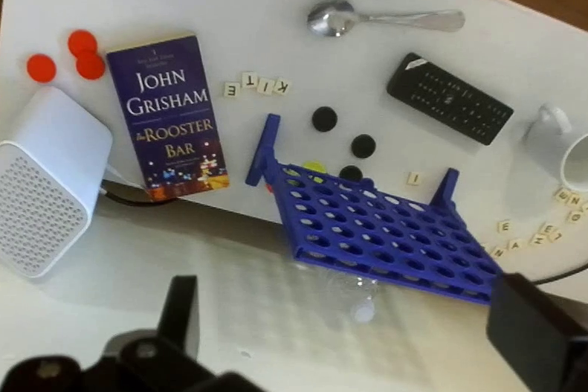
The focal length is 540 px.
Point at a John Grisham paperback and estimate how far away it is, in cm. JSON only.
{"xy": [169, 117], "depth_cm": 65.2}
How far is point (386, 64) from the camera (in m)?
0.666
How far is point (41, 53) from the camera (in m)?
0.626
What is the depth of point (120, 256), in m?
0.663
